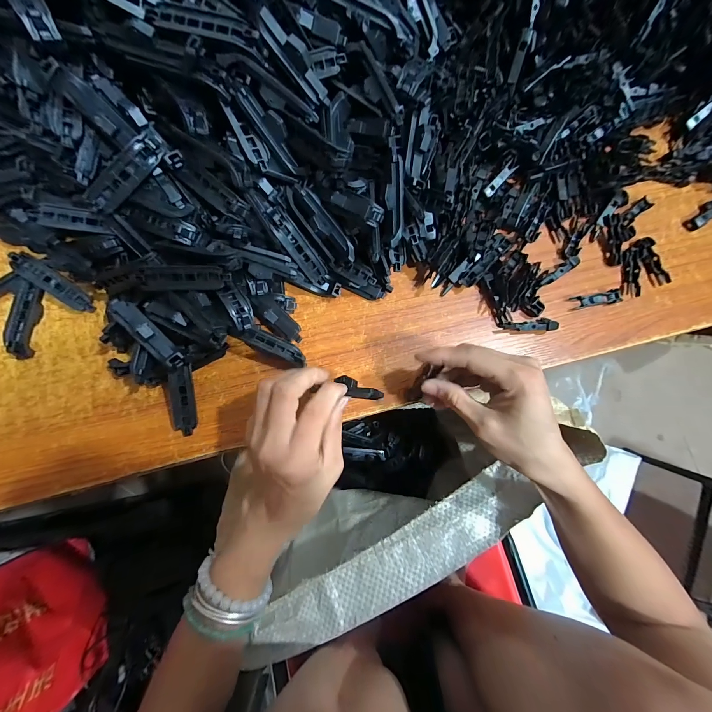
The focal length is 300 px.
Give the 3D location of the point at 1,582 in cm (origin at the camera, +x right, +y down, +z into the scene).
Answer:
(-47.6, 30.4, 40.9)

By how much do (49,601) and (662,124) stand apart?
1.032 meters

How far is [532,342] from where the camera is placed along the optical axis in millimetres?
313

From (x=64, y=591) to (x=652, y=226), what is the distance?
92.3 centimetres

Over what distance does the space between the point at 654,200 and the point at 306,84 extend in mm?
398

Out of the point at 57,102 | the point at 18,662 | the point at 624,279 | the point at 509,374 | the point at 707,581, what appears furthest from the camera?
the point at 707,581

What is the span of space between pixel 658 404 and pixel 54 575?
1.482m

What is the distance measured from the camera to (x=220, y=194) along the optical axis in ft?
0.778

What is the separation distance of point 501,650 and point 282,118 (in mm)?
439

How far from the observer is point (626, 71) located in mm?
328

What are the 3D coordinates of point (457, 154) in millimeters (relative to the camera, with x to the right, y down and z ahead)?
(104, -206, 312)

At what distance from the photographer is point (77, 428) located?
0.268 m

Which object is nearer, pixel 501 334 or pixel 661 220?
pixel 501 334

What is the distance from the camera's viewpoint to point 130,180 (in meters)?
0.230

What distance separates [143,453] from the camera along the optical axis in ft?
0.874

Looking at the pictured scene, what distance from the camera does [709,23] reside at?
306 mm

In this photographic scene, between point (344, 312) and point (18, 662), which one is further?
point (18, 662)

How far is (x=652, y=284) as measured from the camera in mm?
329

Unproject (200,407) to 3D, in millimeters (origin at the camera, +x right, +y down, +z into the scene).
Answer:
(-141, 47, 276)

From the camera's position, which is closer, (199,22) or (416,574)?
(199,22)

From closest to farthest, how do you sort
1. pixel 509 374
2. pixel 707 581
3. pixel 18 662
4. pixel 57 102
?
pixel 509 374 < pixel 57 102 < pixel 18 662 < pixel 707 581

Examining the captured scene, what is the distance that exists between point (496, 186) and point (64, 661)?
0.820 metres

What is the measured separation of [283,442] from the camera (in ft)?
0.641
